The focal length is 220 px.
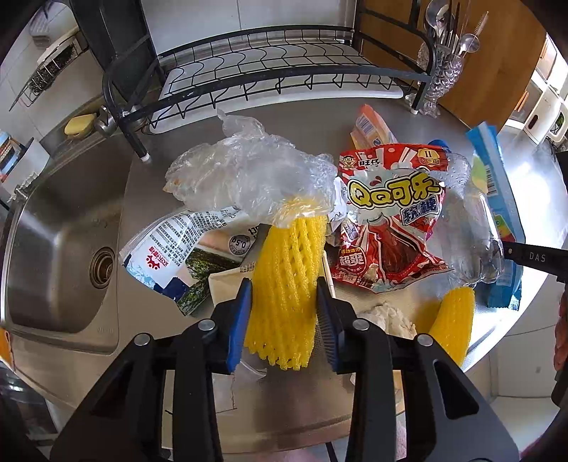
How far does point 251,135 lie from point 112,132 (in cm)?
28.7

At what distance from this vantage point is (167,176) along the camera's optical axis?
157 mm

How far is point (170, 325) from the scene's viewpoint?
0.498 ft

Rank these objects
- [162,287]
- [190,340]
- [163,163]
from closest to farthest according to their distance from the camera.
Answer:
[190,340] < [162,287] < [163,163]

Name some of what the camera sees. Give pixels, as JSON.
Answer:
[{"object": "yellow foam net", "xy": [288, 281]}]

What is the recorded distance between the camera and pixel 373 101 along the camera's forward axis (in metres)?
0.272

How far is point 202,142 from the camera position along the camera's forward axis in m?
0.239

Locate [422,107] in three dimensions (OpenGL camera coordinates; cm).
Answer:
(22.5, 19.6, -26.1)

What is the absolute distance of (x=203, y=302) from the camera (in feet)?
0.527

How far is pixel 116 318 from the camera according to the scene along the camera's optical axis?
15.3 cm

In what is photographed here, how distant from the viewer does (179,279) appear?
13.1 cm

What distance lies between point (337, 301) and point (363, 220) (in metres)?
0.088

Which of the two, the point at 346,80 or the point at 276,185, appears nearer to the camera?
the point at 276,185

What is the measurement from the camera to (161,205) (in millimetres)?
203

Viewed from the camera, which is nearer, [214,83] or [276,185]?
[276,185]

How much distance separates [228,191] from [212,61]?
1.038ft

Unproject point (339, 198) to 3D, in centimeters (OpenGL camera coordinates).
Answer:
(3.8, 2.1, -14.6)

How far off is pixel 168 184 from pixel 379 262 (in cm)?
16.9
